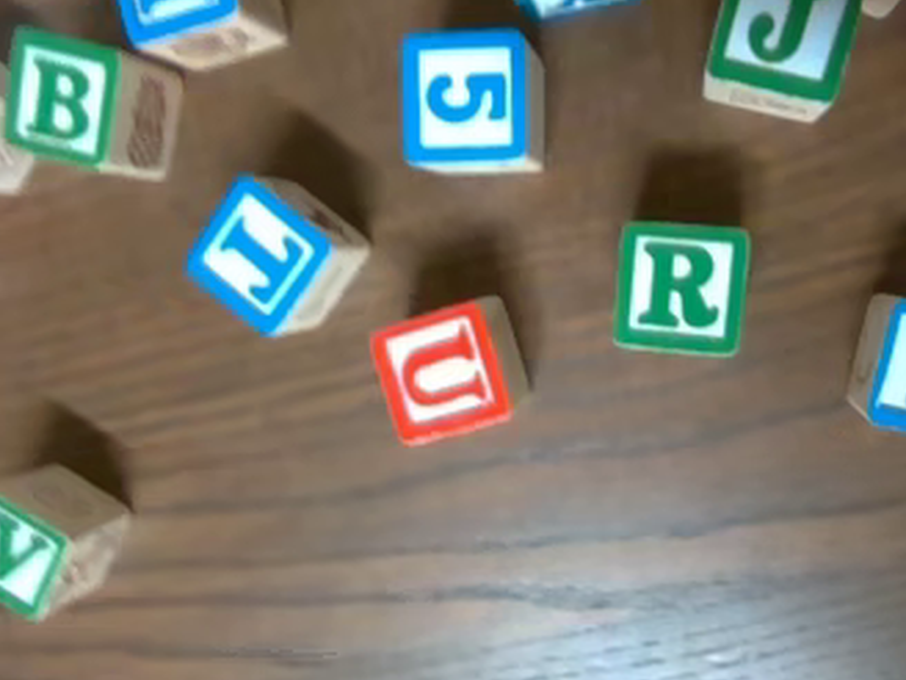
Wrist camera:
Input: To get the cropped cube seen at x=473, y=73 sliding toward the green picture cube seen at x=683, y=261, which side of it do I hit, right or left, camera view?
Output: left
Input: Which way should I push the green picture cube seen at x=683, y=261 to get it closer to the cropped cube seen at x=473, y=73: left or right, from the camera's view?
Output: left
